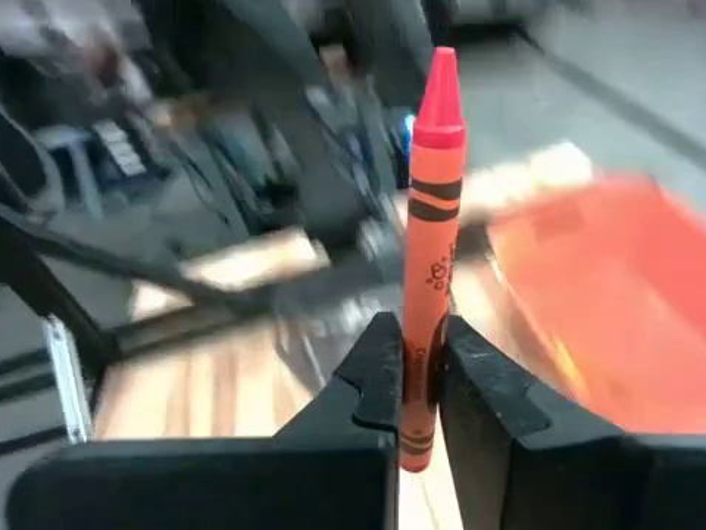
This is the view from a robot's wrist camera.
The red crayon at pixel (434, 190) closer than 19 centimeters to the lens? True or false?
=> true
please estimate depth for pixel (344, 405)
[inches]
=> 2.6 inches from the camera.
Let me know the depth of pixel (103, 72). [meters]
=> Depth: 0.156 meters.
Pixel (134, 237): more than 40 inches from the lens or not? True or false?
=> true
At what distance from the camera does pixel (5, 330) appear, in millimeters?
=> 2362 millimeters or so.
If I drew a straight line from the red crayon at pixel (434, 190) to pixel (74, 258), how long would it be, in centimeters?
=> Around 58.9 centimeters.
